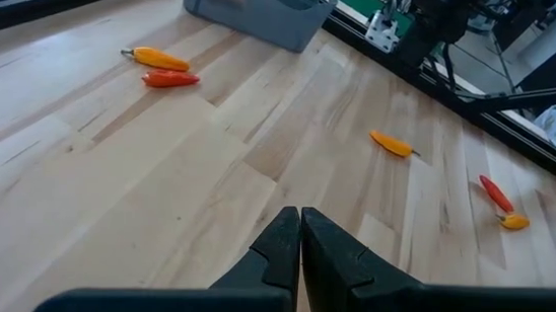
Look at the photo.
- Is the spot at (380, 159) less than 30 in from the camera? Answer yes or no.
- yes
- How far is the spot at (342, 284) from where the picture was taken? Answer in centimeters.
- 6.1 cm
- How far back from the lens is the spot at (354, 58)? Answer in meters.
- 0.548 m
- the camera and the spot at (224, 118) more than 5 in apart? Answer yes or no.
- yes
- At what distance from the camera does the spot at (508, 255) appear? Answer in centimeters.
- 37.1 cm
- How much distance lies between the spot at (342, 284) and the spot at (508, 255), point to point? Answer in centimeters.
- 40.7 cm
